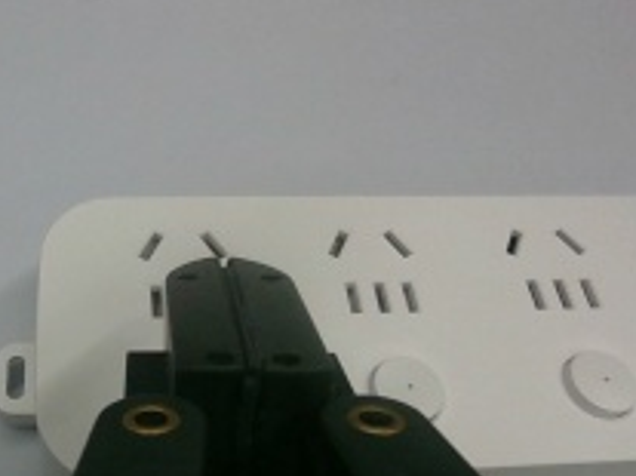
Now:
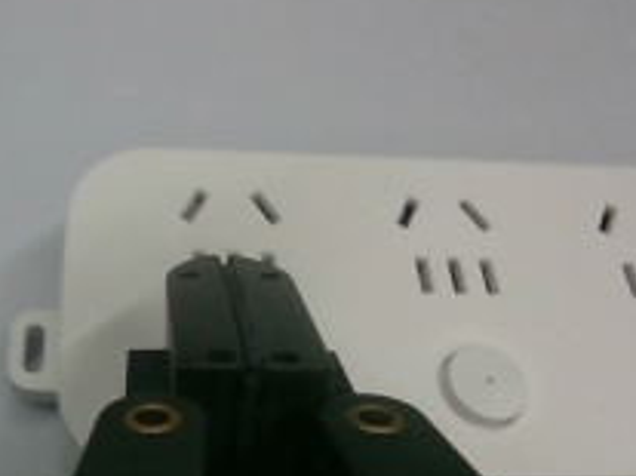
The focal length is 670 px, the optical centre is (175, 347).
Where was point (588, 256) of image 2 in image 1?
[497, 276]
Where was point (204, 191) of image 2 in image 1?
[159, 233]
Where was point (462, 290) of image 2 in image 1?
[387, 310]
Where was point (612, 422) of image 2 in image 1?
[519, 419]
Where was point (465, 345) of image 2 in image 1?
[389, 357]
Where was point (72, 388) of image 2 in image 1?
[49, 413]
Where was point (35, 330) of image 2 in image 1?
[16, 360]
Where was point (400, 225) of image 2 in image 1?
[332, 256]
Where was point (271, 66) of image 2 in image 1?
[223, 113]
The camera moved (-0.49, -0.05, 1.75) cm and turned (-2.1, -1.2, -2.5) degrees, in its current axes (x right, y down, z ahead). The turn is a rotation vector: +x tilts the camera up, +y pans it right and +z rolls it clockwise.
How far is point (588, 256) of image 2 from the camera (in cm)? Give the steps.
Match in image 1: (497, 276)
Lens distortion: small
Corrected for the turn = (497, 276) rotated by (2.1, 1.2, 2.5) degrees = (519, 265)
Shift in x = 519 − 588 = -69 px
Pixels from centre = 519 − 175 = 344 px
Depth = (focal length × move right − pixels from centre × move ahead) / shift = (670 × (-0.49) − 344 × 1.75) / (-69) = (-328.3 − 602) / (-69) = -930.3 / (-69) = 13.5 cm
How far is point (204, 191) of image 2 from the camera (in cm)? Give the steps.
Match in image 1: (159, 233)
Lens distortion: small
Corrected for the turn = (159, 233) rotated by (2.1, 1.2, 2.5) degrees = (179, 207)
Shift in x = 179 − 204 = -25 px
Pixels from centre = 179 − 175 = 4 px
Depth = (focal length × move right − pixels from centre × move ahead) / shift = (670 × (-0.49) − 4 × 1.75) / (-25) = (-328.3 − 7) / (-25) = -335.3 / (-25) = 13.4 cm
